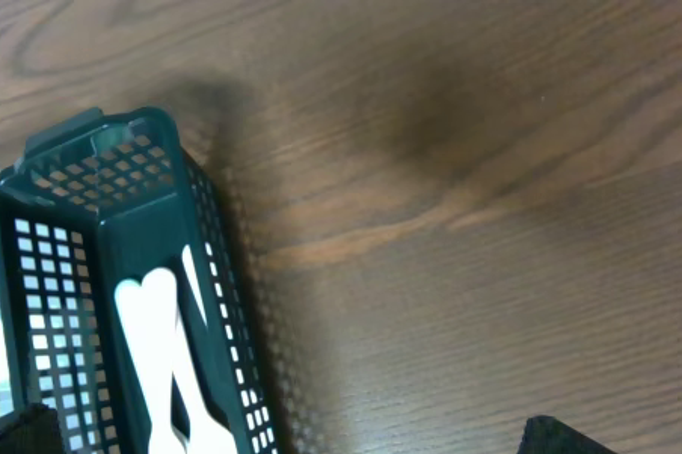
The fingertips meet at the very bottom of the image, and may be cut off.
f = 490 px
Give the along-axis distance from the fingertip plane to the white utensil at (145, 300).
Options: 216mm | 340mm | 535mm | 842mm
216mm
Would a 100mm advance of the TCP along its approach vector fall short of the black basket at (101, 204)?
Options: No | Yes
Yes
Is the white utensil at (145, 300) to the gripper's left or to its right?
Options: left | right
left
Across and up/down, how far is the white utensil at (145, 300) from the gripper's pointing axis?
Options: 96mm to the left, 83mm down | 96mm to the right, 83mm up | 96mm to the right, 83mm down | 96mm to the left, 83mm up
96mm to the left, 83mm down
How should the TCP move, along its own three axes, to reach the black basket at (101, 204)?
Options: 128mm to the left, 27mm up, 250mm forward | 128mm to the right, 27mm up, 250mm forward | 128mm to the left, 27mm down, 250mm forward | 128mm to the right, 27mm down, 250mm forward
128mm to the left, 27mm down, 250mm forward
